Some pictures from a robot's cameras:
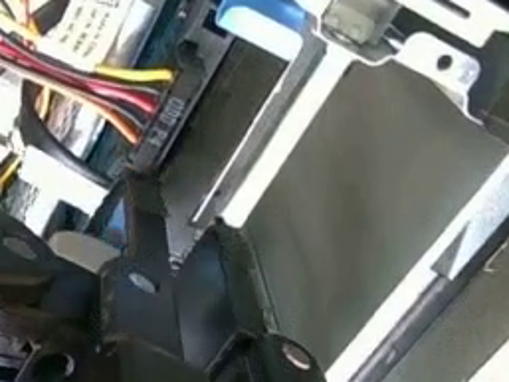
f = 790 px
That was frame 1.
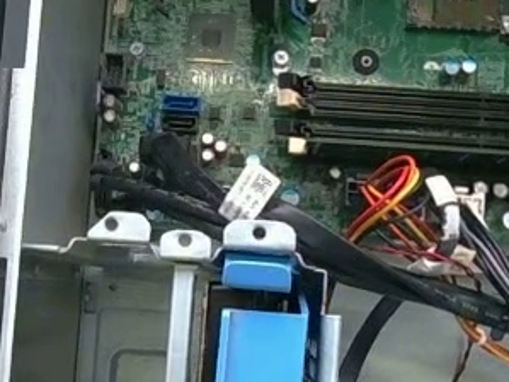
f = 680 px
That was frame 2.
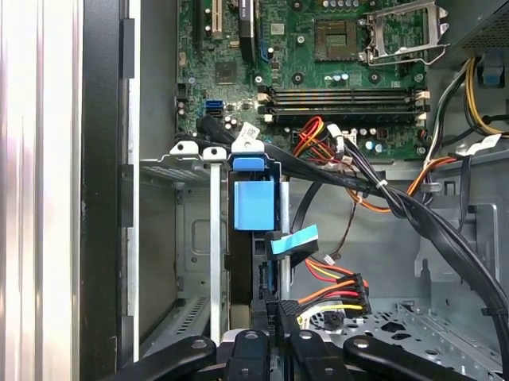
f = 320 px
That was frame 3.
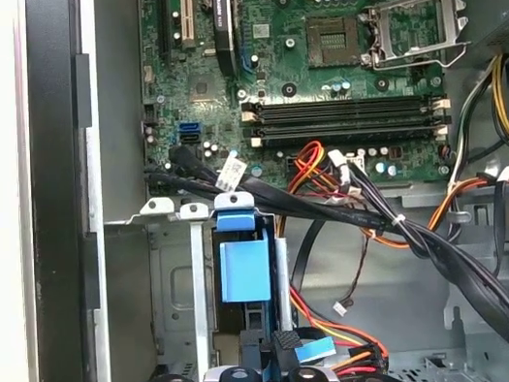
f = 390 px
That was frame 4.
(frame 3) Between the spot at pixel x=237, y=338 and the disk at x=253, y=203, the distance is 0.07 metres.
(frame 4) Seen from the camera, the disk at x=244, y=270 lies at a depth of 0.17 metres.
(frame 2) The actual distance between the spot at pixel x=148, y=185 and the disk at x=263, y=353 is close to 0.11 metres.
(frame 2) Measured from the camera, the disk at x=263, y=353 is 0.16 metres away.
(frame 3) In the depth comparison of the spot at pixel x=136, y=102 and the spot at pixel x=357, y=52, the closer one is the spot at pixel x=136, y=102.
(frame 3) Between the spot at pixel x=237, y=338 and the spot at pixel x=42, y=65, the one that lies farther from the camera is the spot at pixel x=42, y=65.
